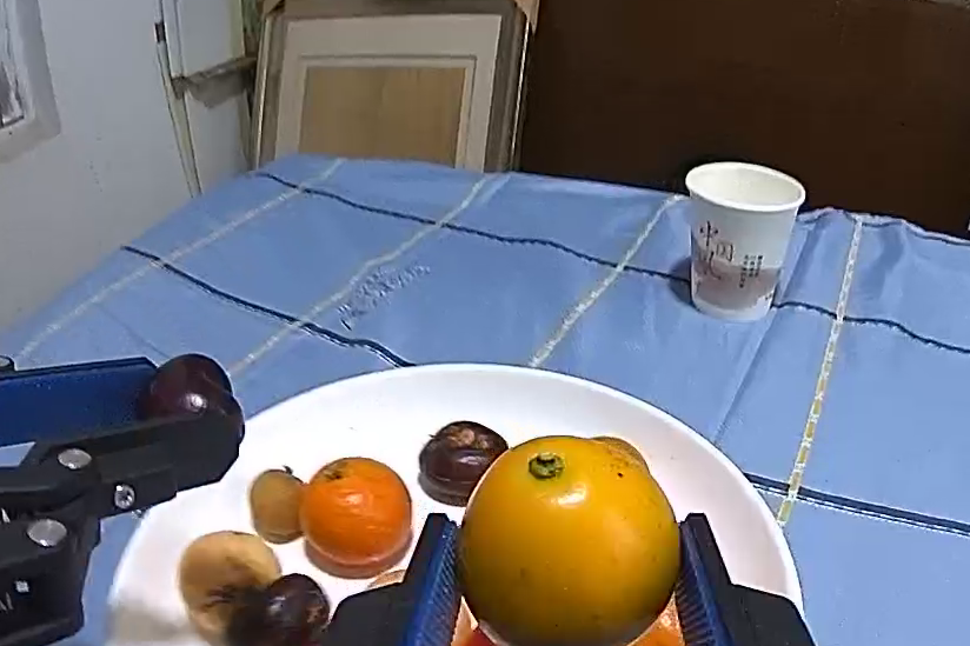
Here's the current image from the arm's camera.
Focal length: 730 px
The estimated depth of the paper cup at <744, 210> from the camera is 40.0 centimetres.
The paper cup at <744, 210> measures 5.9 centimetres across.
